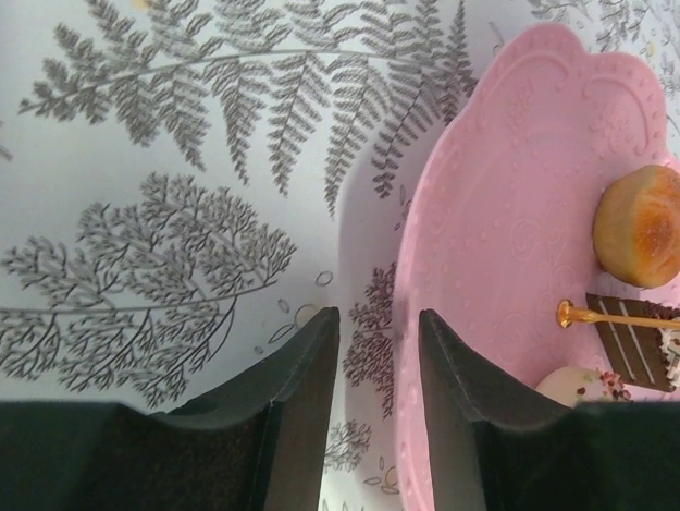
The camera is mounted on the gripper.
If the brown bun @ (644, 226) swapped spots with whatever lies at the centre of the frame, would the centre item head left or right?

right

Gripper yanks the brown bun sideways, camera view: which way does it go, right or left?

left

